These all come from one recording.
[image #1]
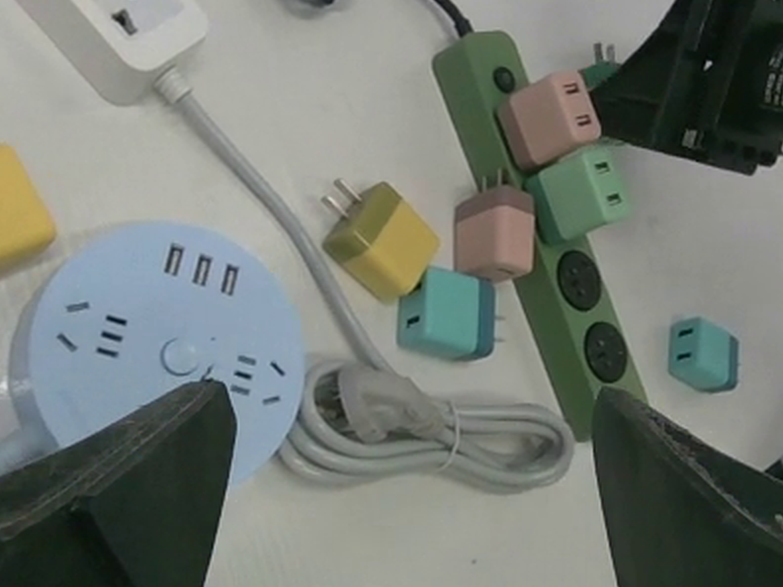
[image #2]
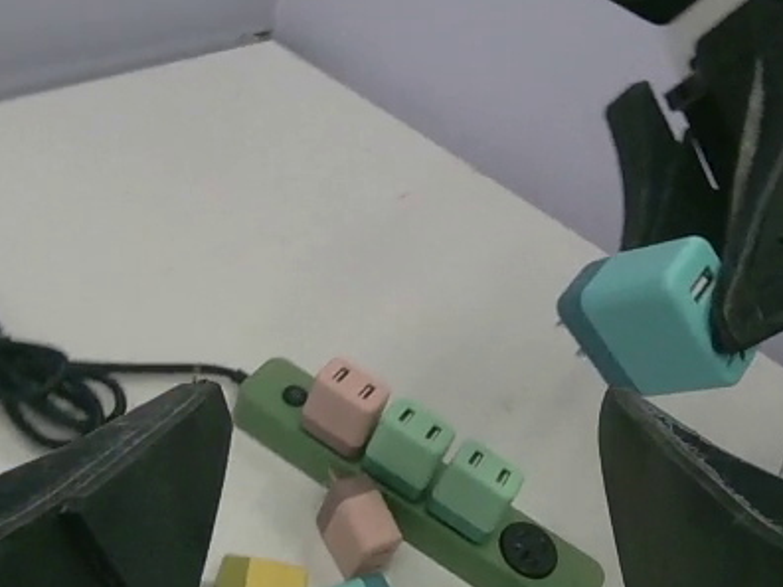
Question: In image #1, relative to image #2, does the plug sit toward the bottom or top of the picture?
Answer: Top.

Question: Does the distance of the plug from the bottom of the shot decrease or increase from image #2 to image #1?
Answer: Increase.

